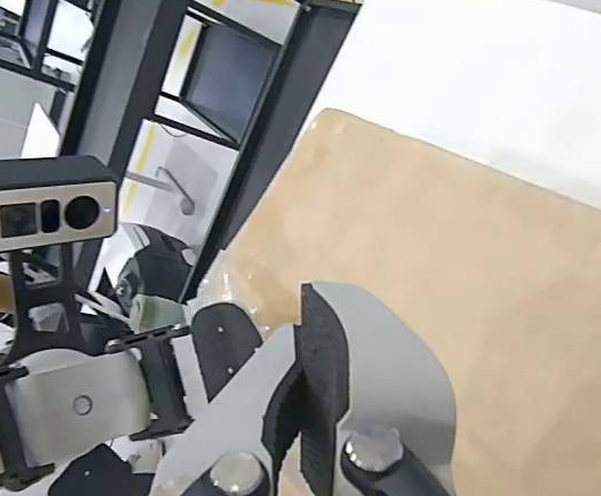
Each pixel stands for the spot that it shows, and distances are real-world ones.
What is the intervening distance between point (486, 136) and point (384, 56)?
0.177 metres

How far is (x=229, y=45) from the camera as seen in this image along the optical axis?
1755mm

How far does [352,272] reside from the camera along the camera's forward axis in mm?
241

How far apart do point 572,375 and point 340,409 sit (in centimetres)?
9.4

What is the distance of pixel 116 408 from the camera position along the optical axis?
0.241 metres

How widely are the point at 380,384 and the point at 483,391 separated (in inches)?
3.81

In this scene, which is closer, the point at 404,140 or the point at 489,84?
the point at 404,140

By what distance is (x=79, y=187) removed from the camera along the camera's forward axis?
26.3 cm

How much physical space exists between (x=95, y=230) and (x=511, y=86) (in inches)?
12.22

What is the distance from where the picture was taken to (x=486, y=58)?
436 millimetres

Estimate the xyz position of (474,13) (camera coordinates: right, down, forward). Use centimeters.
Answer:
(14.2, -19.2, 45.6)

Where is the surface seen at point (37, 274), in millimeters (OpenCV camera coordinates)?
(-138, 16, 288)

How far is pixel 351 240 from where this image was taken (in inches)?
9.79

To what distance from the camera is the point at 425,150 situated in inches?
9.11

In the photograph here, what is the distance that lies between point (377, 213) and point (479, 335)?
79 millimetres

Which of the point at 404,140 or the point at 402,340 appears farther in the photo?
the point at 404,140

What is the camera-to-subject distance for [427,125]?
47.4 cm

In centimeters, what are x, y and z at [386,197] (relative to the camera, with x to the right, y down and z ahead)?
(3.6, -2.0, 24.0)

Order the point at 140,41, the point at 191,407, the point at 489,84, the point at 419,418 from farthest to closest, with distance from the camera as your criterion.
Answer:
1. the point at 140,41
2. the point at 489,84
3. the point at 191,407
4. the point at 419,418

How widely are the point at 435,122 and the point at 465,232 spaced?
0.288 m

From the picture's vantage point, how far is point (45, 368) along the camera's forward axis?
23.5cm

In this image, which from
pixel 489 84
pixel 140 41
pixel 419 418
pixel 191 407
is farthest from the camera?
pixel 140 41

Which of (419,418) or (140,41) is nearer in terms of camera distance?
(419,418)
